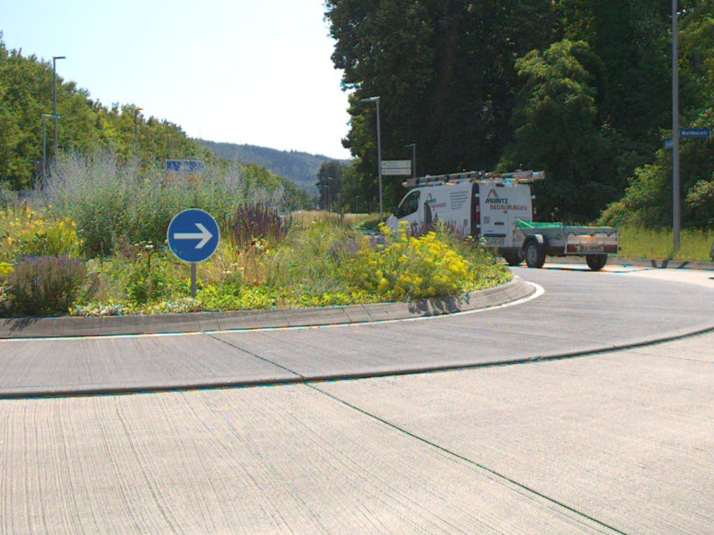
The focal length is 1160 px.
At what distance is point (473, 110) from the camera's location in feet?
194

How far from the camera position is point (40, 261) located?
39.6ft

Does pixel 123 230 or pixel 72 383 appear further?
pixel 123 230

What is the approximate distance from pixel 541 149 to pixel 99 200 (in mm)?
37436

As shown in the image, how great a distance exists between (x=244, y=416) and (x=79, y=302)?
4.77 meters

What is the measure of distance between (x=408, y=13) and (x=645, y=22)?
11.4m

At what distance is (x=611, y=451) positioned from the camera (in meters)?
6.91

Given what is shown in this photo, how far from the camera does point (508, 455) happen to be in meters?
6.76

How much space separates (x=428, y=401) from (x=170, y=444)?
2.06 metres

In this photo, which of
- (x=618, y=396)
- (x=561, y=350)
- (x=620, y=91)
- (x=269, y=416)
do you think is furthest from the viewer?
(x=620, y=91)

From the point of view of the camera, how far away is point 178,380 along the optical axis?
29.6 feet

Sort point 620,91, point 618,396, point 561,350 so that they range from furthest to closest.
point 620,91
point 561,350
point 618,396

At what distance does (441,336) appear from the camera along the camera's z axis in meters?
11.7

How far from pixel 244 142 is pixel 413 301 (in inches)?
279

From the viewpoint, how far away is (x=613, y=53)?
57.6m

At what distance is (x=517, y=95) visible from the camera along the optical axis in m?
53.8

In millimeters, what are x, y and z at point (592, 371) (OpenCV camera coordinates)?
(1971, 830, 9751)

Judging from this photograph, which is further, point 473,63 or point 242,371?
point 473,63

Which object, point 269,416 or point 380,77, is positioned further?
point 380,77

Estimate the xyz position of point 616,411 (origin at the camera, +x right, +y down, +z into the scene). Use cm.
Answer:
(181, 95, 810)

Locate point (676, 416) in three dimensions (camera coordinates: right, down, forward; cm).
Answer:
(219, 97, 796)

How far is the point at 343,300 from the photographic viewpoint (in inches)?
521

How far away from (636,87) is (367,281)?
4692cm
